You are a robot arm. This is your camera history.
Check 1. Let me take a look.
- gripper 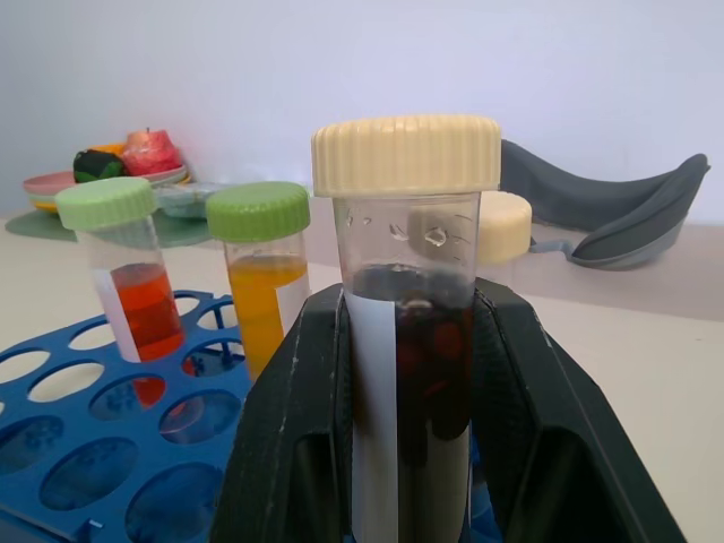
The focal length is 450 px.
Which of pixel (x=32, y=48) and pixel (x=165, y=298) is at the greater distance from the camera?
pixel (x=32, y=48)
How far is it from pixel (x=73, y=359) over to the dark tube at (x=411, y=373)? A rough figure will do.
approx. 7 inches
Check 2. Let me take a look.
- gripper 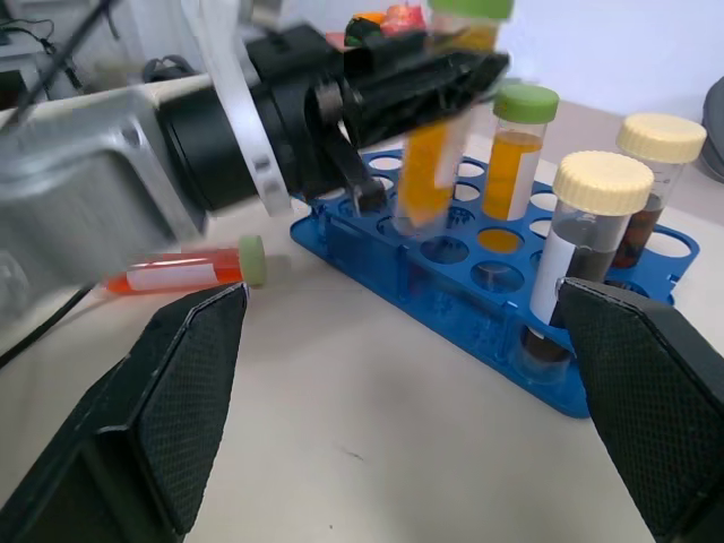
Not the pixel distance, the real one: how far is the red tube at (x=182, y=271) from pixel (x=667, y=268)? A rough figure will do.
approx. 11 inches
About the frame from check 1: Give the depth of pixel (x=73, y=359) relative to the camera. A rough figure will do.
approx. 8 inches
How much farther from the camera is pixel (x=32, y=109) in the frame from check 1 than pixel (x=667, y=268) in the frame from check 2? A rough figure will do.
23 inches
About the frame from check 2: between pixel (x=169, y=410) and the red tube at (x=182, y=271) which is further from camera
the red tube at (x=182, y=271)
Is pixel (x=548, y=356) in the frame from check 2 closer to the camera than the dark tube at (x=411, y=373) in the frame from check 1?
nope
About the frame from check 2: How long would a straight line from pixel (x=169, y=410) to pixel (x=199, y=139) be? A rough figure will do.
approx. 5 inches
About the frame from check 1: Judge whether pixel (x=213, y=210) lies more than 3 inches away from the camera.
yep
